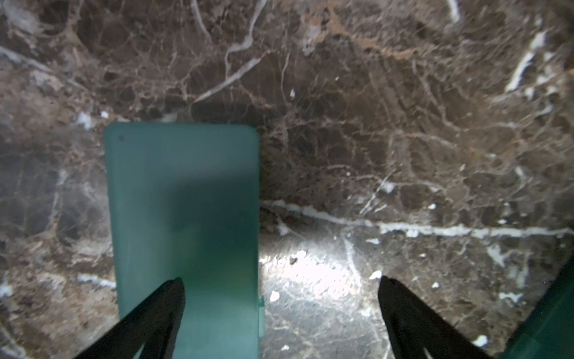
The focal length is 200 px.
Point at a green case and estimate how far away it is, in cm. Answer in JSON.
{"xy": [184, 171], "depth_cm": 8.8}
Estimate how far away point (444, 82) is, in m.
0.123
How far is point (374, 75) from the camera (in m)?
0.119
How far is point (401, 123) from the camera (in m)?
0.123
